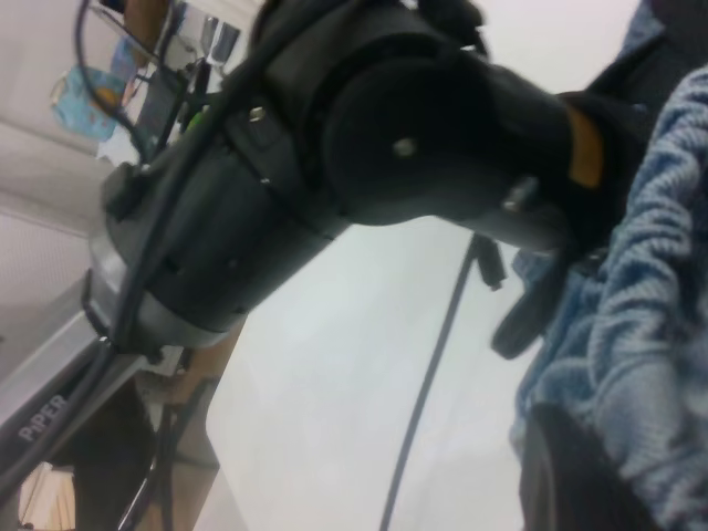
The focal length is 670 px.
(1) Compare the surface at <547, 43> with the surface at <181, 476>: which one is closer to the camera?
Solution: The surface at <547, 43>.
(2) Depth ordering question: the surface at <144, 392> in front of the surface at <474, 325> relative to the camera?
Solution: No.
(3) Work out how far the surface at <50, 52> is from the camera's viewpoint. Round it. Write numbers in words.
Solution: Two hundred ninety centimetres.
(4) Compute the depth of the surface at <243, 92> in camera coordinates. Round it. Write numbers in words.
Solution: Twenty centimetres.
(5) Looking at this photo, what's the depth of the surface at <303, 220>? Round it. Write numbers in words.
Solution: Twenty-one centimetres.
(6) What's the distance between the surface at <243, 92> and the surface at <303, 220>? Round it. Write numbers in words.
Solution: Four centimetres.
